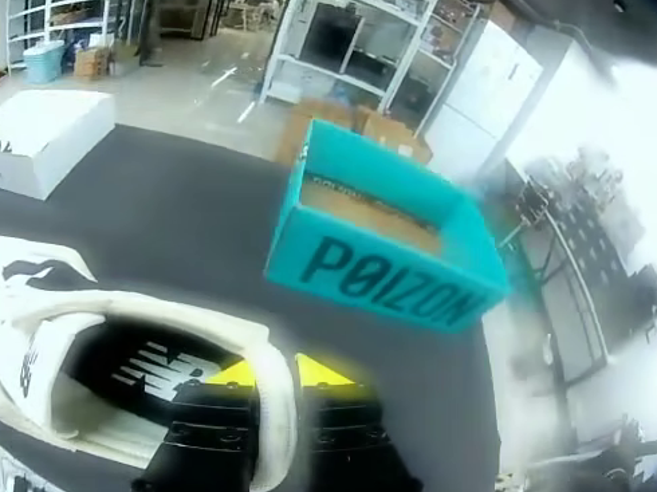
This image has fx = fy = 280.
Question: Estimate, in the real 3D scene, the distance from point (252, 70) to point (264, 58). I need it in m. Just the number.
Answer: 0.429

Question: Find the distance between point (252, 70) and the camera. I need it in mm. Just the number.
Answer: 3153

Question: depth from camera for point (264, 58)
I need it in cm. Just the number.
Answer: 335.7

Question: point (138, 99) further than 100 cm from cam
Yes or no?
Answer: yes

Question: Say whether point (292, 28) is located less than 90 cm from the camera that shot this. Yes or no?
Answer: no

